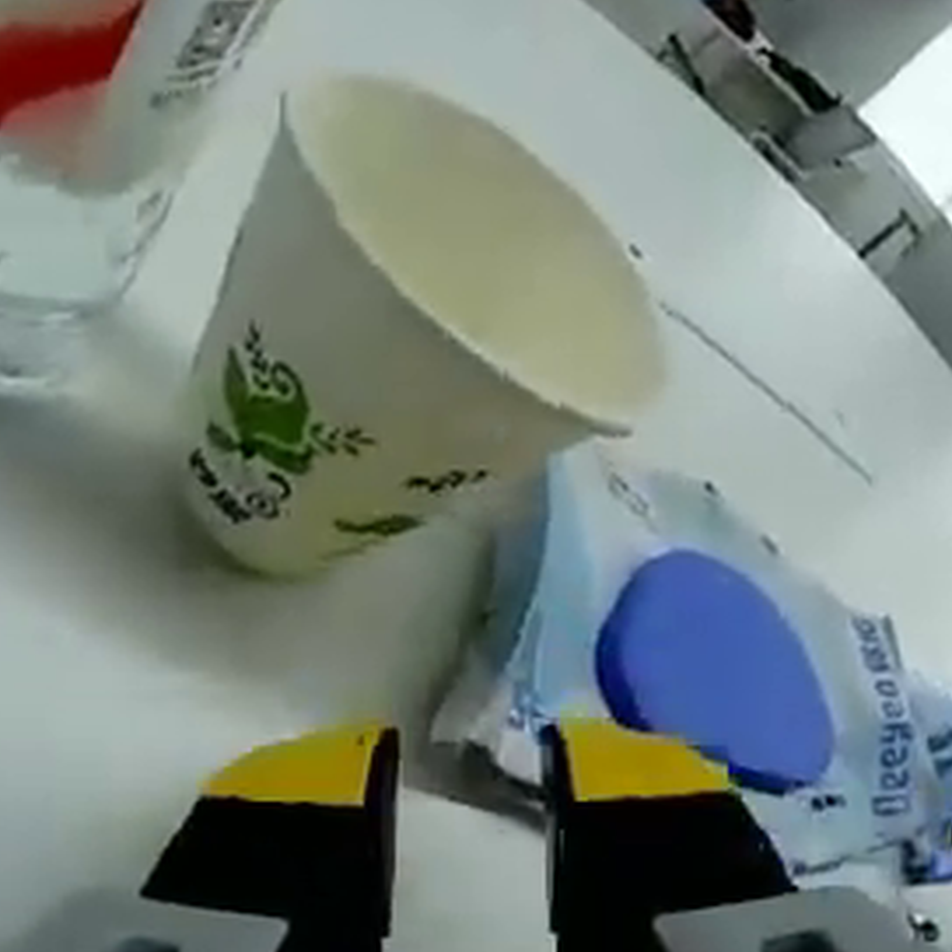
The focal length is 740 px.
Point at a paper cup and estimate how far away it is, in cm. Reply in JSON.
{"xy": [428, 323], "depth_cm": 8.7}
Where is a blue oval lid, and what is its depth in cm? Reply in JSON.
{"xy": [701, 663], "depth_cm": 19.2}
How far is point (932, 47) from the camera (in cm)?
344.2
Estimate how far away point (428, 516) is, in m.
0.12
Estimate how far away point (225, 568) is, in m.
0.14
